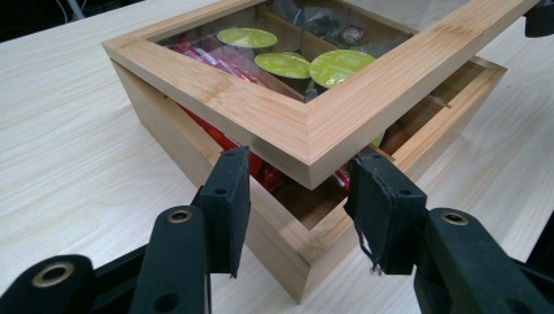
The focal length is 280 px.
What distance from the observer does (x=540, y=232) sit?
215 mm

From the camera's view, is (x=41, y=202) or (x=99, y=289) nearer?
(x=99, y=289)

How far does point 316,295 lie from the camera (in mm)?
187

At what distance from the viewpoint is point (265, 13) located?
0.28 m

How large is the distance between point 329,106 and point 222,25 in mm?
211

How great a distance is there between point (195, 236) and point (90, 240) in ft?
0.64

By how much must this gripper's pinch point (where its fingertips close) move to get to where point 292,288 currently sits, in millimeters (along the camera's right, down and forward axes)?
(0, 73, 61)

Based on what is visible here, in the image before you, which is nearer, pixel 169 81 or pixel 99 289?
pixel 99 289

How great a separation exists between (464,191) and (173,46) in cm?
27.6

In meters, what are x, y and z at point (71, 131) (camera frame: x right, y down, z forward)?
(-0.206, -0.026, 0.282)

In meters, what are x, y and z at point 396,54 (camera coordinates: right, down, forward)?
(0.058, -0.050, 0.137)

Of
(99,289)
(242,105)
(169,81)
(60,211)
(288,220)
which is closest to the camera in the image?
(99,289)

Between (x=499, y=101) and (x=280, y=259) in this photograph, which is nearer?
(x=280, y=259)

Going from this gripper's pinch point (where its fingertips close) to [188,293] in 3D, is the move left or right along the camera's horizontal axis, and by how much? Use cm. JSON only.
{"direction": "left", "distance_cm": 2.5}

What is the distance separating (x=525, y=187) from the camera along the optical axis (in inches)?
9.46

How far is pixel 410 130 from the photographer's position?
22.3 cm

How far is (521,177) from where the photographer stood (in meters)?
0.25

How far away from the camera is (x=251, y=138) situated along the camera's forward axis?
99mm

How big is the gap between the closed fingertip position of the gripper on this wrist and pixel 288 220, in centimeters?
3.5

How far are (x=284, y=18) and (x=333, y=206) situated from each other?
0.614 ft

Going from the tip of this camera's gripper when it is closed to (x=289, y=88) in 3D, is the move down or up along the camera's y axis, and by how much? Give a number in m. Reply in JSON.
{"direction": "up", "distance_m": 0.057}

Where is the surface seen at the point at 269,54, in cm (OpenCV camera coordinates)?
(-0.6, -8.9, 24.4)

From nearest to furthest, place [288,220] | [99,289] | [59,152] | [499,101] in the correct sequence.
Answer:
[99,289] < [288,220] < [59,152] < [499,101]

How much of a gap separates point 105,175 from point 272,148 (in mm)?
216

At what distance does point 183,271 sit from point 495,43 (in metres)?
0.50

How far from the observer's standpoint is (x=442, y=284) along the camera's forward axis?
62mm

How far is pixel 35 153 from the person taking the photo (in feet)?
0.86
